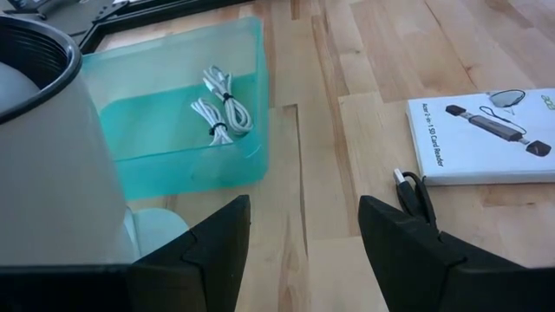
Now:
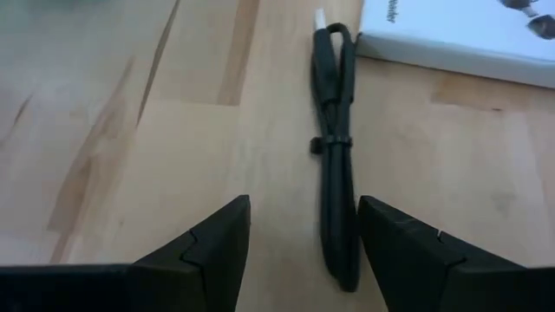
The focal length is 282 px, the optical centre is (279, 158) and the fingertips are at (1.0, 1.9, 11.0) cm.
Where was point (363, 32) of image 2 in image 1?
[426, 175]
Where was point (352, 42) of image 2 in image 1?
[421, 182]
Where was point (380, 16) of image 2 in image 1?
[433, 164]
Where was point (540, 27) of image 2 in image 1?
[534, 149]
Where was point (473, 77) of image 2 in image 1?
[505, 185]
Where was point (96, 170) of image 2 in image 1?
[294, 294]
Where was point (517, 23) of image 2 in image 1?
[518, 150]
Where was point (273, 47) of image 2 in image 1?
[371, 193]
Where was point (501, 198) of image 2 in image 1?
out of view
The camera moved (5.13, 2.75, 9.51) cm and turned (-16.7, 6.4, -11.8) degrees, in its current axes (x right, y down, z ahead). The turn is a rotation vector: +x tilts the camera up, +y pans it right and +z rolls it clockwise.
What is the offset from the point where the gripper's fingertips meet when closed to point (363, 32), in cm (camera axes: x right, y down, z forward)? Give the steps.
In image 1: (426, 175)
Lens distortion: small
Corrected for the turn = (426, 175) rotated by (16.7, -6.4, 11.8) degrees = (391, 119)
Shift in y = 119 − 32 = 87 px
Pixels from centre = 119 − 158 = -39 px
Depth = (focal length × move down − pixels from centre × move ahead) / shift = (282 × 2.75 − (-39) × 9.51) / 87 = (775.5 − (-370.89)) / 87 = 1146.39 / 87 = 13.2 cm
Right of the camera = (x − centre x) × depth / focal length = (363 − 279) × 13.2 / 282 = 3.9 cm
Down from the camera = (y − centre y) × depth / focal length = (32 − 158) × 13.2 / 282 = -5.9 cm
Offset = (right, down, depth) − fingertips = (3.9, -5.9, 13.2) − (1.0, 1.9, 11.0) = (2.9, -7.8, 2.2) cm
Between the fingers? no
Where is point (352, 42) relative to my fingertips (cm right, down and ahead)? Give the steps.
In image 1: (421, 182)
Lens distortion: small
Corrected for the turn = (421, 182) rotated by (16.7, -6.4, 11.8) degrees = (385, 125)
Shift in y = 125 − 42 = 83 px
Pixels from centre = 125 − 158 = -33 px
Depth = (focal length × move down − pixels from centre × move ahead) / shift = (282 × 2.75 − (-33) × 9.51) / 83 = (775.5 − (-313.83)) / 83 = 1089.33 / 83 = 13.1 cm
Right of the camera = (x − centre x) × depth / focal length = (352 − 279) × 13.1 / 282 = 3.4 cm
Down from the camera = (y − centre y) × depth / focal length = (42 − 158) × 13.1 / 282 = -5.4 cm
Offset = (right, down, depth) − fingertips = (3.4, -5.4, 13.1) − (1.0, 1.9, 11.0) = (2.4, -7.3, 2.1) cm
Between the fingers? no
